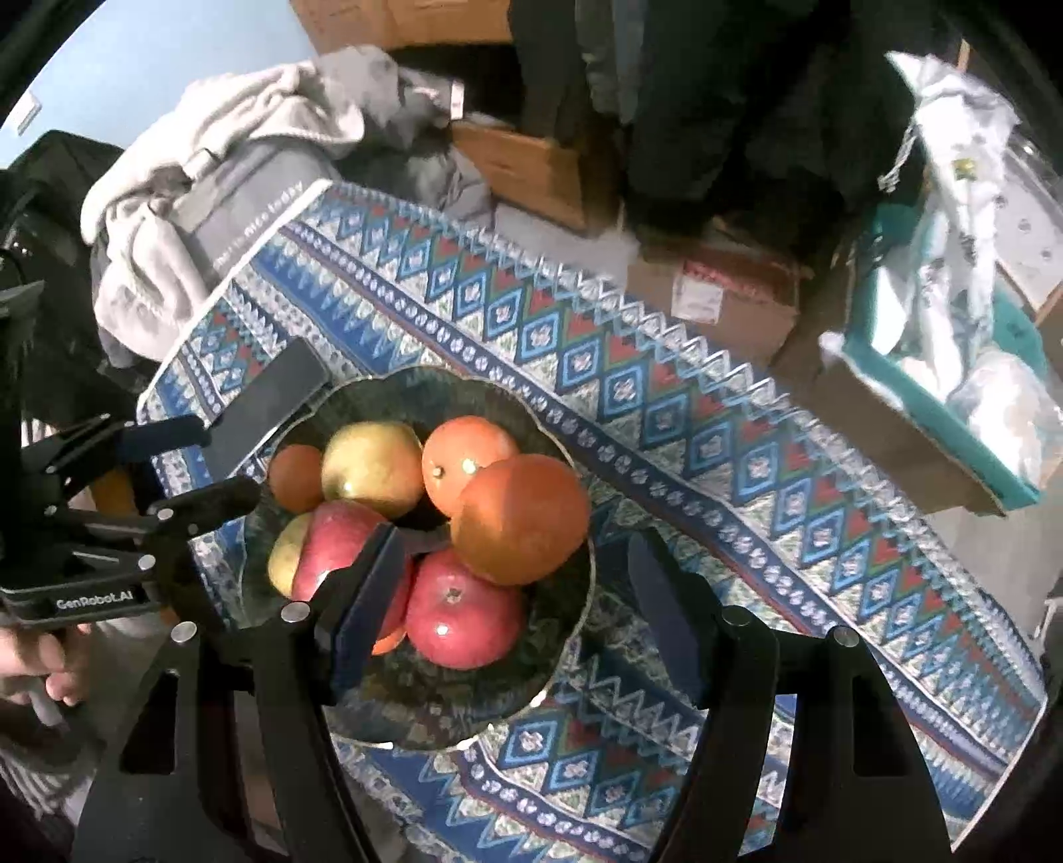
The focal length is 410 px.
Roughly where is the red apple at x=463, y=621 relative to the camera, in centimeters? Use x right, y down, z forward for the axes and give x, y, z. (-2.5, 9.4, 18.5)
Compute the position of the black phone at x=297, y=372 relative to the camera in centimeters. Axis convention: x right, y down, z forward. (-19.7, -5.2, 33.5)
